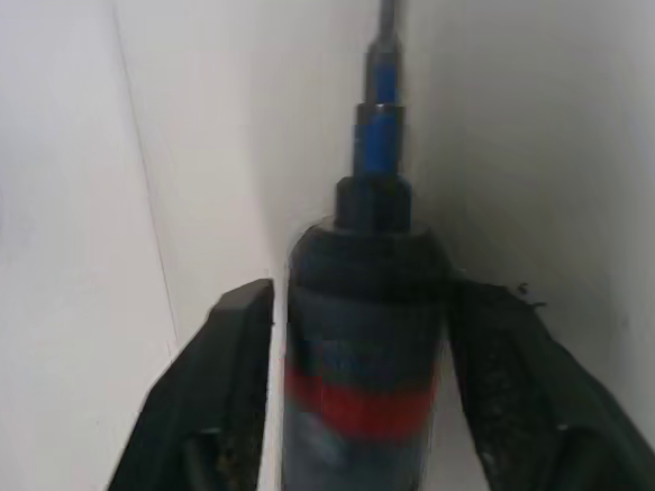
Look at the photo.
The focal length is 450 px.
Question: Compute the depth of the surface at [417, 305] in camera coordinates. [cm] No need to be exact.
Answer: 8 cm

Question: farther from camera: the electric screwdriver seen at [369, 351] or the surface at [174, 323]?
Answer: the surface at [174, 323]

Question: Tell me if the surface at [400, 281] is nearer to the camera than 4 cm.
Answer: no

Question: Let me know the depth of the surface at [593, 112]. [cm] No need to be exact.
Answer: 8 cm

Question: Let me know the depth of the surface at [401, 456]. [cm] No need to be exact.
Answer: 9 cm

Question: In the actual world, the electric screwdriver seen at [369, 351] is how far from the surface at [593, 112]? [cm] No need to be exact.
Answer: 6 cm

